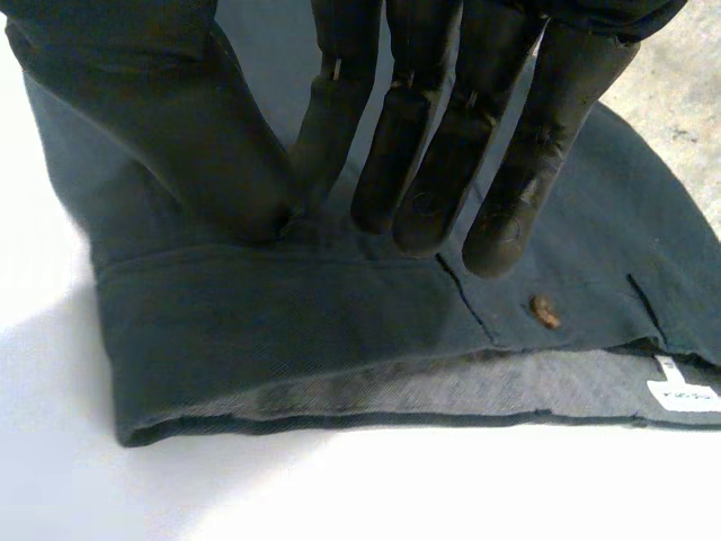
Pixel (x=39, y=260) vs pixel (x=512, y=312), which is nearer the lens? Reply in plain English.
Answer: Pixel (x=39, y=260) is closer.
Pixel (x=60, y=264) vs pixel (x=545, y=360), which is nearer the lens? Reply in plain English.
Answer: Pixel (x=60, y=264) is closer.
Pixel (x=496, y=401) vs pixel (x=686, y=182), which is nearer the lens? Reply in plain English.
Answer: Pixel (x=496, y=401) is closer.
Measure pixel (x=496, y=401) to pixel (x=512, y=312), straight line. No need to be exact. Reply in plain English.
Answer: Estimated: 48 mm.
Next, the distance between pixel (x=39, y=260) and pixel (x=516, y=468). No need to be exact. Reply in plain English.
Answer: Straight line: 169 mm.
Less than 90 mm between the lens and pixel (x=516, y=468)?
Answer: nope
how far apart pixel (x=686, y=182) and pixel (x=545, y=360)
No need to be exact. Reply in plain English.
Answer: Roughly 529 mm in a straight line.
